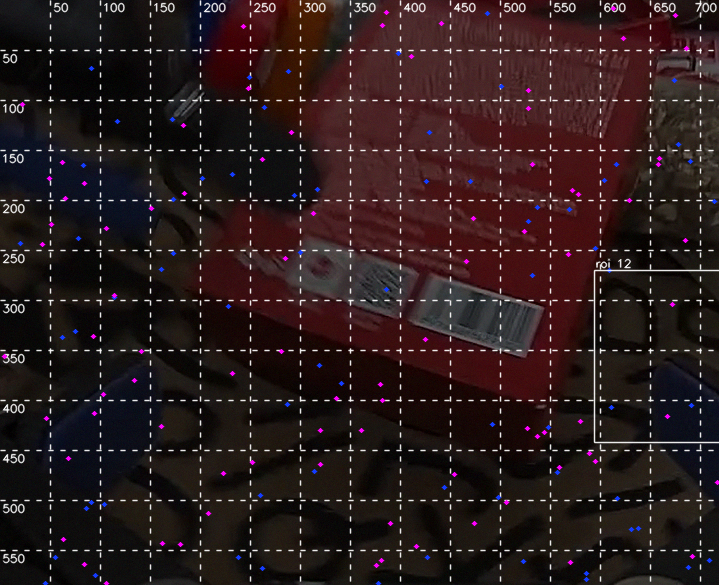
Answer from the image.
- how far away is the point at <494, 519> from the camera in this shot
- approximately 20.9cm
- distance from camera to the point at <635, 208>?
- approximately 28.0cm
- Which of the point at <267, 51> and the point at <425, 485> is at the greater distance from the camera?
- the point at <267, 51>
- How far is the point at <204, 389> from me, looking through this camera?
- approximately 23.6cm
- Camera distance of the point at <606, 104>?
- approximately 23.6cm
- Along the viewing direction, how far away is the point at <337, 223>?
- approximately 22.5cm
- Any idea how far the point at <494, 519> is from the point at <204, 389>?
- approximately 9.0cm
